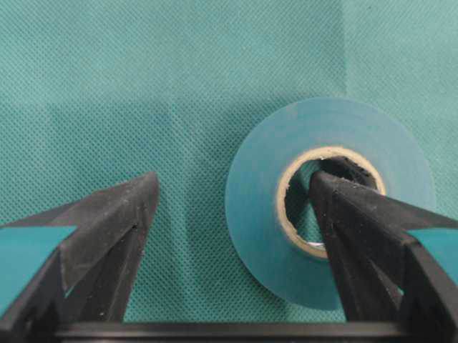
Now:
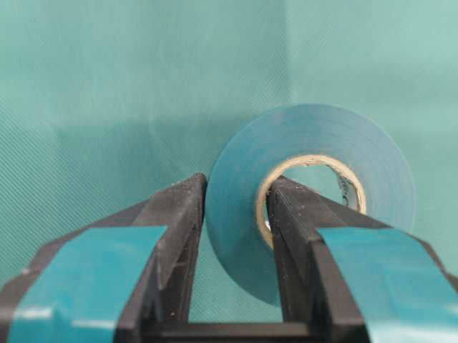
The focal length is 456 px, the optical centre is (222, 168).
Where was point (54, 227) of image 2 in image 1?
hidden
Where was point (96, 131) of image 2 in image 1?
[101, 111]
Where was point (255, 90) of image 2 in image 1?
[300, 67]
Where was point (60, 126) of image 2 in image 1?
[56, 104]
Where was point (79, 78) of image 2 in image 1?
[83, 46]
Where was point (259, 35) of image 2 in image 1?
[307, 0]
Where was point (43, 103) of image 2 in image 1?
[36, 74]
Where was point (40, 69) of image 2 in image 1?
[34, 33]
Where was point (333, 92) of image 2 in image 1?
[395, 74]
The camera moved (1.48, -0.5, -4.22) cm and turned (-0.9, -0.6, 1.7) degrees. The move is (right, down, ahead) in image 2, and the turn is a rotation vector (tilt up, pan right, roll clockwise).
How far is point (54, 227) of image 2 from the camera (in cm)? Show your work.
Same point in image 1: hidden, so can't triangulate
Depth by eye ~ 20.5 cm
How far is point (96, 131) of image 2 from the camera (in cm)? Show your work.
Same point in image 1: (101, 111)
Lens distortion: small
With the camera's turn undone = (101, 111) rotated by (0.9, 0.6, -1.7) degrees = (104, 107)
Shift in y = 107 - 131 = -24 px
Pixels from centre = 107 - 168 = -61 px
Depth = (focal length * move down - pixels from centre * move ahead) / shift = (456 * (-0.5) - (-61) * (-4.22)) / (-24) = (-228 - 257.42) / (-24) = -485.42 / (-24) = 20.2 cm
